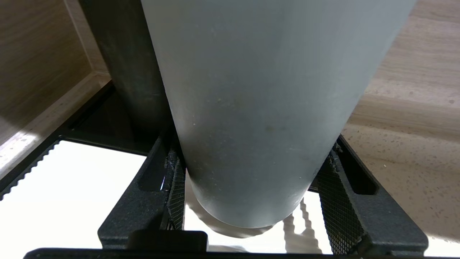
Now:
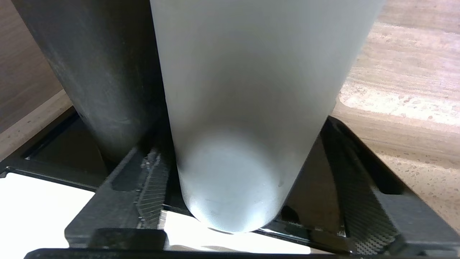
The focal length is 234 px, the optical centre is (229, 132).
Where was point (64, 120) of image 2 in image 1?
[97, 99]
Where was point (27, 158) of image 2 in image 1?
[73, 129]
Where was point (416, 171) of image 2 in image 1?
[400, 141]
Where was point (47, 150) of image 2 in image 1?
[87, 123]
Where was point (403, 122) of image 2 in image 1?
[388, 98]
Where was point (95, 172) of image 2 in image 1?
[130, 139]
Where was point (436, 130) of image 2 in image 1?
[416, 104]
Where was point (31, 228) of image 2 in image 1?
[87, 179]
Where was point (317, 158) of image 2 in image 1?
hidden
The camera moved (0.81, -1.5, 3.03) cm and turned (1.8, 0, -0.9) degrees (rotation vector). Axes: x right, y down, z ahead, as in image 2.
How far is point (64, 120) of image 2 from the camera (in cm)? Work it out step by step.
In image 1: (97, 99)
Lens distortion: small
Corrected for the turn = (97, 99) rotated by (-1.8, 0, 0.9) degrees = (98, 104)
Disparity in x = 98 - 64 = 34 px
Pixels from centre = 98 - 229 = -131 px
Depth = (focal length × move right - pixels from centre × move ahead) / disparity = (234 × 0.81 - (-131) × 3.03) / 34 = (189.54 - (-396.93)) / 34 = 586.47 / 34 = 17.2 cm
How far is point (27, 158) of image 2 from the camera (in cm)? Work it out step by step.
In image 1: (73, 129)
Lens distortion: small
Corrected for the turn = (73, 129) rotated by (-1.8, 0, 0.9) degrees = (73, 134)
Disparity in x = 73 - 27 = 46 px
Pixels from centre = 73 - 229 = -156 px
Depth = (focal length × move right - pixels from centre × move ahead) / disparity = (234 × 0.81 - (-156) × 3.03) / 46 = (189.54 - (-472.68)) / 46 = 662.22 / 46 = 14.4 cm
